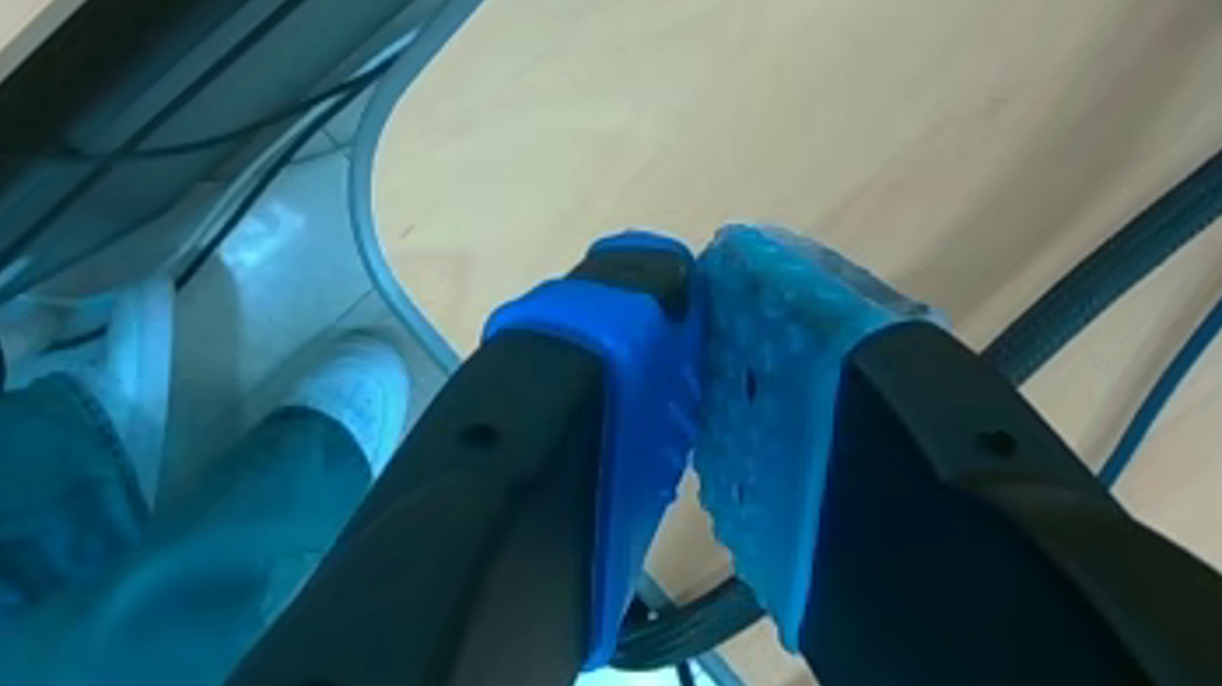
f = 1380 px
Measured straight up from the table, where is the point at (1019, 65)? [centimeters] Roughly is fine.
~0 cm
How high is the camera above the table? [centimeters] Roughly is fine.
~39 cm
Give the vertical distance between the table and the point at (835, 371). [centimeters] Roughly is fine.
~29 cm
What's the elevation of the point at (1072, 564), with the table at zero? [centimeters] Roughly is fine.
~32 cm
